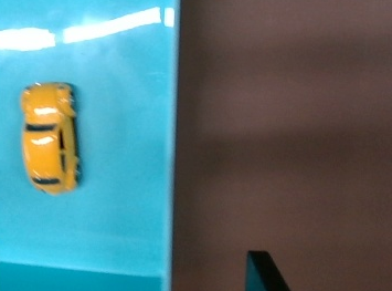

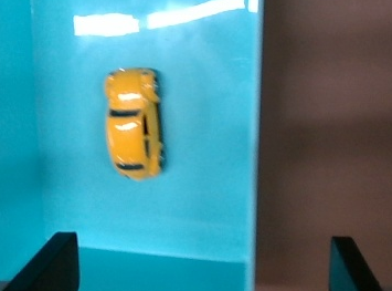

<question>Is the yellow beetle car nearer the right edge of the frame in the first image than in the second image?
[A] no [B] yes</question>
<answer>[A]</answer>
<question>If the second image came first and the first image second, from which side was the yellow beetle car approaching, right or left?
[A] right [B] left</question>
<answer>[A]</answer>
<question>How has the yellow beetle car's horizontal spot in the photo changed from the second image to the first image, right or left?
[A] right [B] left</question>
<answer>[B]</answer>
